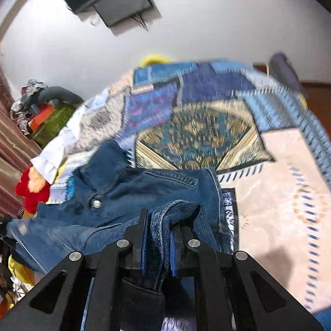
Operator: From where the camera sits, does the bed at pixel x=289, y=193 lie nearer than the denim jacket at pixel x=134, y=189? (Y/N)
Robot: Y
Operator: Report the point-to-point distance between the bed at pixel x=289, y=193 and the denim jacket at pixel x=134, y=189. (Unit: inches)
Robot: approximately 9.5 in
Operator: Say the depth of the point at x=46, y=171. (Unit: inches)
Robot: approximately 21.1 in
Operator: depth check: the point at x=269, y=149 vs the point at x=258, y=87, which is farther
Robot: the point at x=258, y=87
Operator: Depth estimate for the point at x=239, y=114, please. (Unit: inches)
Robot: approximately 10.9 in
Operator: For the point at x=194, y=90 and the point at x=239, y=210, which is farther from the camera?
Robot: the point at x=194, y=90
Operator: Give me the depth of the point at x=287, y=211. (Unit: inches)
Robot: approximately 5.7 in
